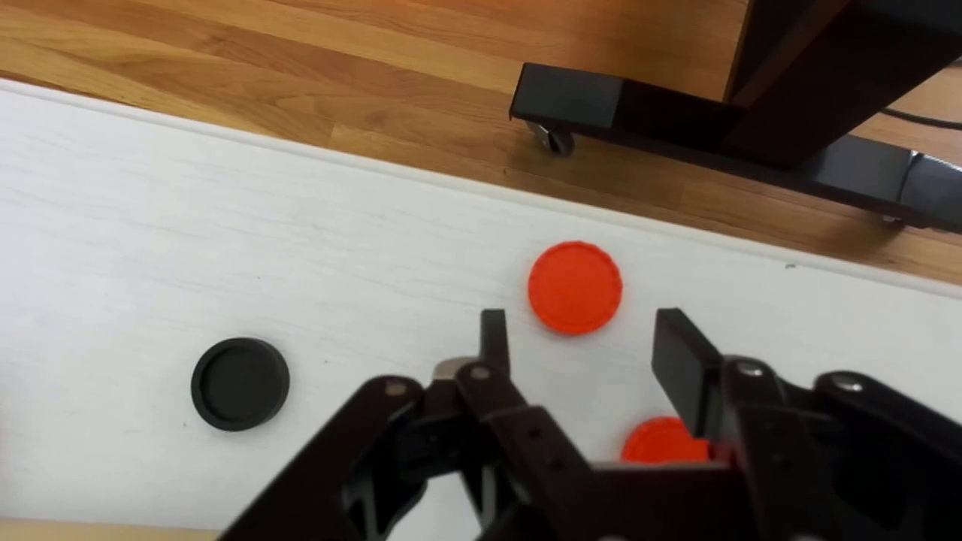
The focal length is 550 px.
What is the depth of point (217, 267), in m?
0.20
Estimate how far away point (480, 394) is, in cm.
11.6
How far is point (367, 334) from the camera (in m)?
0.19
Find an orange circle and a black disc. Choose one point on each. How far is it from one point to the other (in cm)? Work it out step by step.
Orange circle: at (575, 288), depth ≈ 18.6 cm
Black disc: at (241, 384), depth ≈ 18.6 cm
Gap across the image ≈ 11.7 cm
Depth gap = 18.6 - 18.6 = 0.0 cm
Straight-line distance = √(gap across the image² + depth gap²) = √(11.7² + 0.0²) = 11.7 cm
